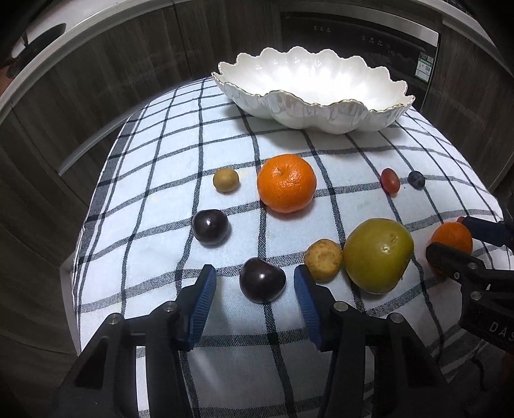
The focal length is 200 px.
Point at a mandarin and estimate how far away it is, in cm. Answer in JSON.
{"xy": [286, 179], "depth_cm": 13.7}
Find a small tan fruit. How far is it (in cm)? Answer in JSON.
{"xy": [323, 256], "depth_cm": 11.5}
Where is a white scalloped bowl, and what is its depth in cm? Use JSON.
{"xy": [300, 89], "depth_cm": 28.5}
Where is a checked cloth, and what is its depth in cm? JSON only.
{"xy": [254, 363], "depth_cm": 9.9}
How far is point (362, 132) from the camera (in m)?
0.216
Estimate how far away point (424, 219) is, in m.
0.139
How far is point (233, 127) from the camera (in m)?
0.237
